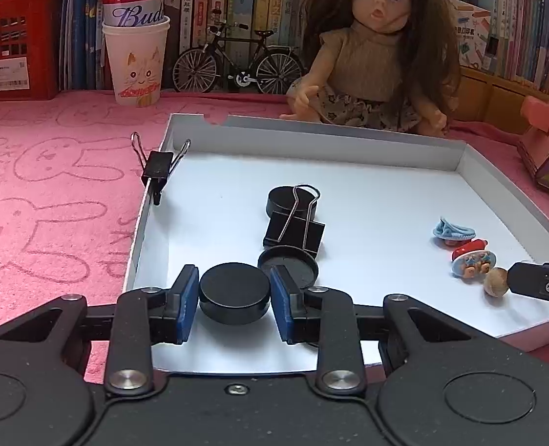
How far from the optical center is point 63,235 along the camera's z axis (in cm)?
19.9

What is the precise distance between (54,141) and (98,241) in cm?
15.8

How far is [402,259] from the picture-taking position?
0.23m

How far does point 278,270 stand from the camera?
0.469ft

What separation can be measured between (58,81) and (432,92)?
0.47 m

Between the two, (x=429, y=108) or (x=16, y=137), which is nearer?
(x=16, y=137)

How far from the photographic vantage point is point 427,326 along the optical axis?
0.09 metres

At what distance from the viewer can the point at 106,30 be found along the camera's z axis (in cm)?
31.7

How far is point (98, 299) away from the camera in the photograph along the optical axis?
0.17 m

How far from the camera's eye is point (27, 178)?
9.33 inches

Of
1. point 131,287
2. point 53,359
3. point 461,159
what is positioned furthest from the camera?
point 461,159

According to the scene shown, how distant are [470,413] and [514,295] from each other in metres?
0.22

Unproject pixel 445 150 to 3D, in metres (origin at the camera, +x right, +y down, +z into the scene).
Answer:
(0.179, -0.071, 0.344)

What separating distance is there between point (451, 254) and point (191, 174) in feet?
0.67

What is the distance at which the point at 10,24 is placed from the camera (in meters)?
0.31

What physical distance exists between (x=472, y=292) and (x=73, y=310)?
8.92 inches

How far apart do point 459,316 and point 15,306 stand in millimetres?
249

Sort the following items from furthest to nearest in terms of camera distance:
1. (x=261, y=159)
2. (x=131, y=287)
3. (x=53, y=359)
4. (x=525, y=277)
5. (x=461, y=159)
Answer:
1. (x=461, y=159)
2. (x=261, y=159)
3. (x=525, y=277)
4. (x=131, y=287)
5. (x=53, y=359)

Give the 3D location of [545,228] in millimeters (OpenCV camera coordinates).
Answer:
(227, 12, 242)

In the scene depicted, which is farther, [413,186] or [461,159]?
[461,159]

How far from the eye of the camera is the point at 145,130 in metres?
0.33

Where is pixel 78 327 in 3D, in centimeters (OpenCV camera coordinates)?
(-4.9, 2.8, 8.1)

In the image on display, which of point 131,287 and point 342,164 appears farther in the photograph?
point 342,164
